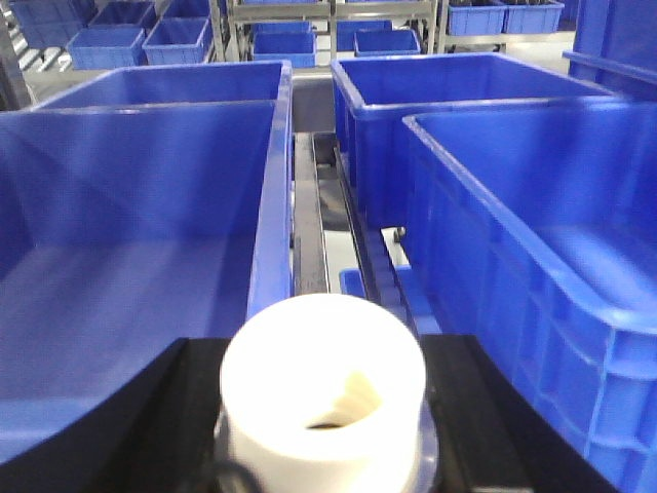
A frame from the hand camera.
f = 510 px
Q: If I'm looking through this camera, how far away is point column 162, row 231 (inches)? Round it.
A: Around 25in
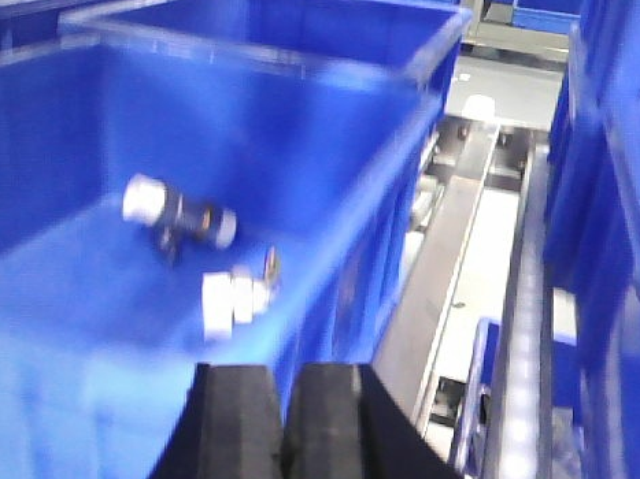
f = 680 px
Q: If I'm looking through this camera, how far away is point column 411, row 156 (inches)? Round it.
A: Around 18in
